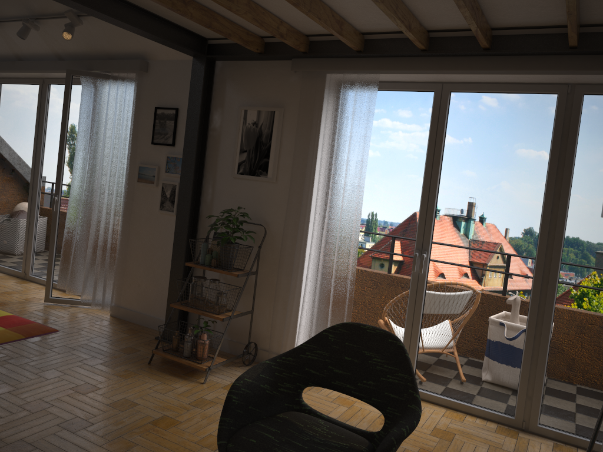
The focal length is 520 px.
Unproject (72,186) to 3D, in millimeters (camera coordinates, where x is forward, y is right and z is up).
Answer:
(4936, -2170, 166)

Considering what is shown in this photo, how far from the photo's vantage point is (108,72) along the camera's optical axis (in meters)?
4.92

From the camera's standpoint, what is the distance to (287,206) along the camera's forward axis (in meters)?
3.96

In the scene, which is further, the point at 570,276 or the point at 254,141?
the point at 254,141

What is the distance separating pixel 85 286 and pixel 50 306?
0.40 meters

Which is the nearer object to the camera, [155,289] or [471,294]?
[471,294]

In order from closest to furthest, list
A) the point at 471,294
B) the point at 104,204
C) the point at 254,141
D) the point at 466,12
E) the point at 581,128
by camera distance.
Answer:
the point at 466,12 < the point at 581,128 < the point at 471,294 < the point at 254,141 < the point at 104,204

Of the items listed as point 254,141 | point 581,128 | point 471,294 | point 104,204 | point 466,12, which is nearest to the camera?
point 466,12

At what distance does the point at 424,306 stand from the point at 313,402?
102 centimetres

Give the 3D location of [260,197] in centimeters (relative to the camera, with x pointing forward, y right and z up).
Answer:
(412, -32, 5)

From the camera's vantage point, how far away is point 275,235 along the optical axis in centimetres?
404

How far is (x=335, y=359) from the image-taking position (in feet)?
7.62

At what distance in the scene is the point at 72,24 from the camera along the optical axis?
4.61m

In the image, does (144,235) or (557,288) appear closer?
(557,288)

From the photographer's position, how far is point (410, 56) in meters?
3.45

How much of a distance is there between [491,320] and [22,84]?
5.54 metres

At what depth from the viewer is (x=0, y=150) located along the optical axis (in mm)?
6150

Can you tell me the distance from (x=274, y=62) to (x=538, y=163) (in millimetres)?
2059

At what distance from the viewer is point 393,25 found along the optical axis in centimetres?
332

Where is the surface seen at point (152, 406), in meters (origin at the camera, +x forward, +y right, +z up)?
(3.13, -0.89, -1.22)

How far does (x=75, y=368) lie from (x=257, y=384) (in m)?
1.95

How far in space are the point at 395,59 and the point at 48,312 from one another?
3725 millimetres

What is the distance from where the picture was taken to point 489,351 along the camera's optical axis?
350 cm
